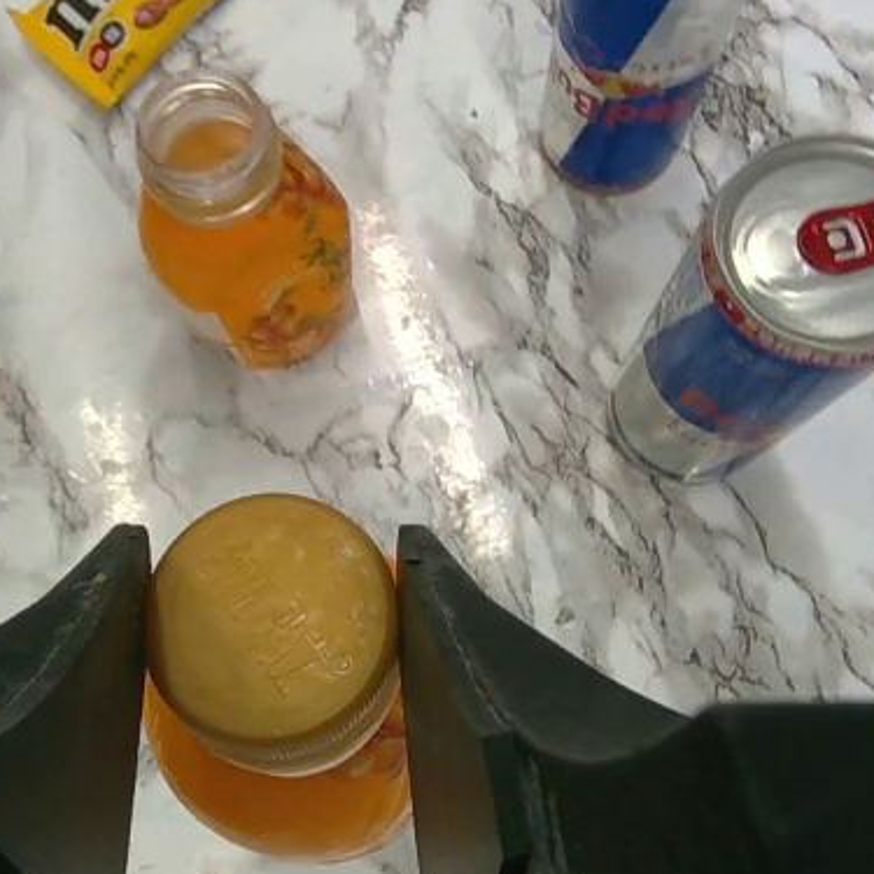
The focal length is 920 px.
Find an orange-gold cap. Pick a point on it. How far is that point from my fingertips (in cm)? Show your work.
Where the fingertips would meet: at (276, 550), depth ≈ 14.9 cm
Orange-gold cap: at (273, 593), depth ≈ 13.4 cm
Ahead = object depth - fingertip depth = 13.4 - 14.9 = -1.5 cm
Right of the fingertips ≈ 0.0 cm
Down from the fingertips ≈ 0.4 cm
Straight-line distance = sqrt(ahead^2 + right^2 + down^2) = sqrt((-1.5)^2 + 0.0^2 + 0.4^2) = 1.6 cm
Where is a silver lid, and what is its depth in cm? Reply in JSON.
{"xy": [837, 236], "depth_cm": 19.3}
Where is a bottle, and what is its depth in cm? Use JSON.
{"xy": [273, 721], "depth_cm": 12.6}
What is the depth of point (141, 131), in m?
0.253
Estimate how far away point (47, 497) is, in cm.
34.6
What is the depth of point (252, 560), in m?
0.137
